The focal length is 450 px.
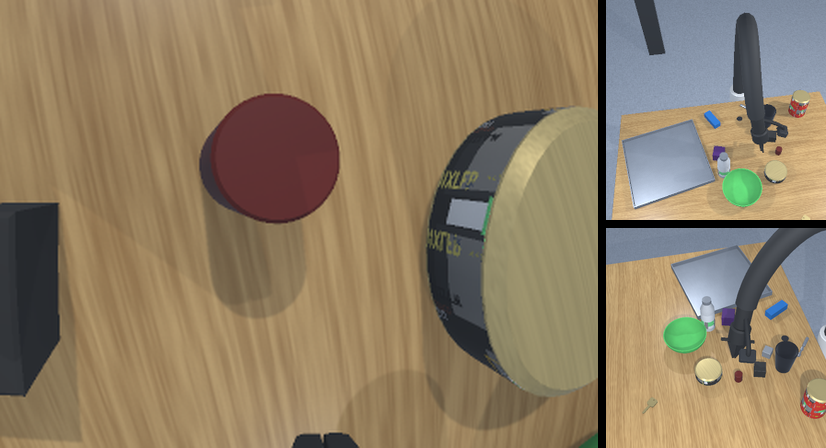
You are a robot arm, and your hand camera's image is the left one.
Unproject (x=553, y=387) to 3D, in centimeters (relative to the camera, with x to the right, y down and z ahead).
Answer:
(7.4, 4.2, 10.8)

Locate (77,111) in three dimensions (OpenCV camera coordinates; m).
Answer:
(-0.053, -0.030, 0.101)

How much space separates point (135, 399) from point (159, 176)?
61 millimetres

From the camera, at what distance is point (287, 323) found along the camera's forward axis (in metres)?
0.121

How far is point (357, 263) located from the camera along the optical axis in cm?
12.5

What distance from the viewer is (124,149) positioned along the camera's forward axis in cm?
10.5

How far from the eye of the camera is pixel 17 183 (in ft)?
0.320

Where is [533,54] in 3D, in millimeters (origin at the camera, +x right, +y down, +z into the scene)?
(82, -62, 138)

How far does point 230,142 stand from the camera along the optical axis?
0.080 metres

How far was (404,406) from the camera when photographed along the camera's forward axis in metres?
0.135

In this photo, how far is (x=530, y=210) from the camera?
0.323 ft

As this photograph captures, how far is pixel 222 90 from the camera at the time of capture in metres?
0.111

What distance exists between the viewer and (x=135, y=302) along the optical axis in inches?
4.28

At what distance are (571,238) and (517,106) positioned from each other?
5.4cm
